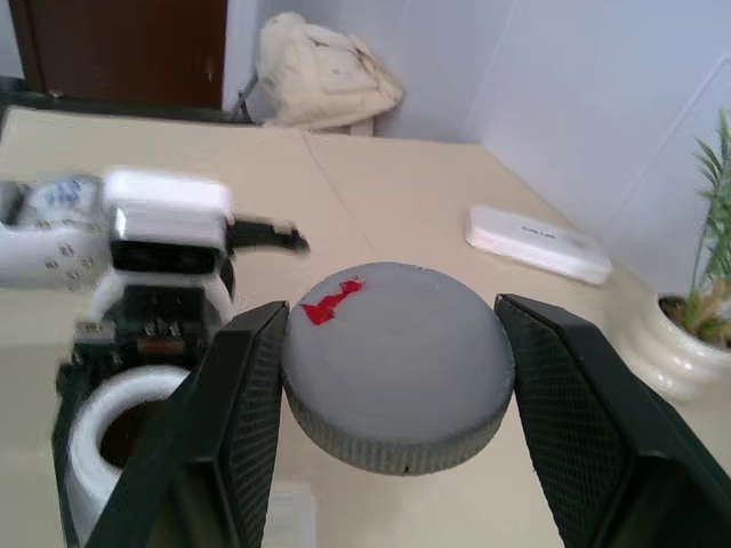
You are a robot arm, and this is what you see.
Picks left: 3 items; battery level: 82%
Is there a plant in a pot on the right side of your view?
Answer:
Yes, there is.
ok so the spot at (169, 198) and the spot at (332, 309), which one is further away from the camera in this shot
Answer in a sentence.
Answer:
The farther one is the spot at (169, 198).
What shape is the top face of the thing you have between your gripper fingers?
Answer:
Round
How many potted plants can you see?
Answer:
You can see one potted plant.
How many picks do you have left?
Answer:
There are 3 items left to pick.
